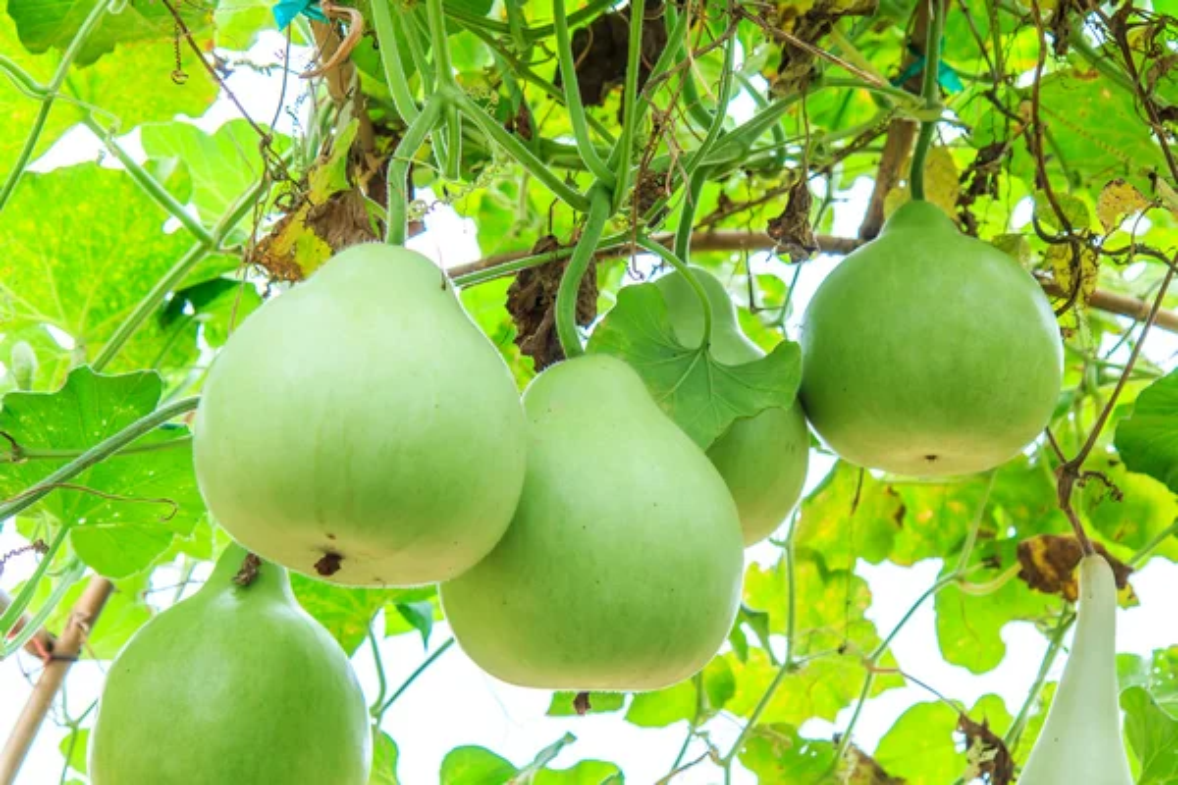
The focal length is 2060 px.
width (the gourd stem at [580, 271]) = 0.01 m
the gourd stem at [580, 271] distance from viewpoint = 1.23 m
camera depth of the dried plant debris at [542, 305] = 1.42 m
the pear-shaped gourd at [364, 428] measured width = 0.17 m
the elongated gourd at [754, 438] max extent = 0.17 m
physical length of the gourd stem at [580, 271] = 0.11 m
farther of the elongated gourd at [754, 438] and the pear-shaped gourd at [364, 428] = The elongated gourd
